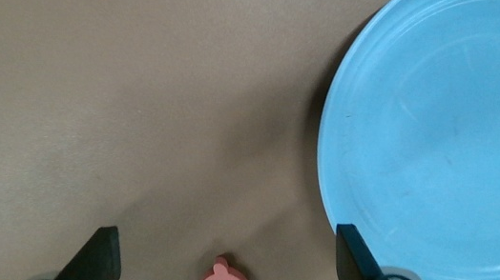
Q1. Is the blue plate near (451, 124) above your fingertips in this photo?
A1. yes

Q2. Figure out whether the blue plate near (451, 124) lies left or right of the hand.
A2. right

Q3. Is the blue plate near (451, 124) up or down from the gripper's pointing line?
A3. up

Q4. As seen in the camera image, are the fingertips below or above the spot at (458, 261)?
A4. above

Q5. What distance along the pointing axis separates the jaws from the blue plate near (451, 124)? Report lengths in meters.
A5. ~0.044 m

